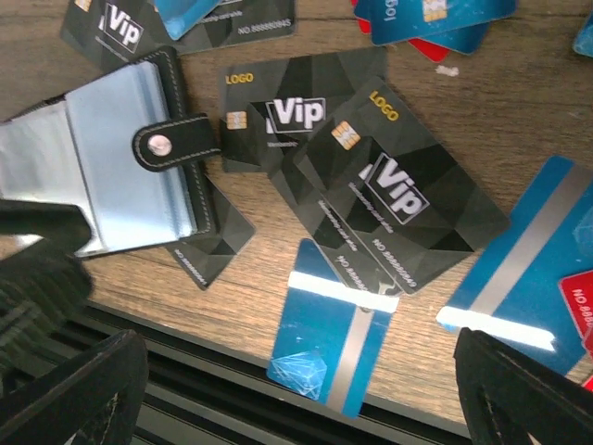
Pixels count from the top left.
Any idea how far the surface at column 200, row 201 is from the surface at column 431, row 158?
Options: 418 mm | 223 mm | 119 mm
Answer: 119 mm
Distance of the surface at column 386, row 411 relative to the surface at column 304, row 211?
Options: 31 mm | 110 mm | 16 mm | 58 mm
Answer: 110 mm
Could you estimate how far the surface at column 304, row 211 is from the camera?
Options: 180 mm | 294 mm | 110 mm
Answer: 180 mm
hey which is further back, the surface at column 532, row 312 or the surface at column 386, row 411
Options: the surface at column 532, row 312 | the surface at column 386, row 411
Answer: the surface at column 386, row 411
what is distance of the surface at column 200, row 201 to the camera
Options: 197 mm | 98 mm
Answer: 197 mm
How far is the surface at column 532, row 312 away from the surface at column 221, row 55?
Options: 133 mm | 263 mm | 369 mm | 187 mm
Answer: 187 mm
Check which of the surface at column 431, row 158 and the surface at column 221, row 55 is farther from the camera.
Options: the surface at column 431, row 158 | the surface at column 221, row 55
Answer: the surface at column 221, row 55
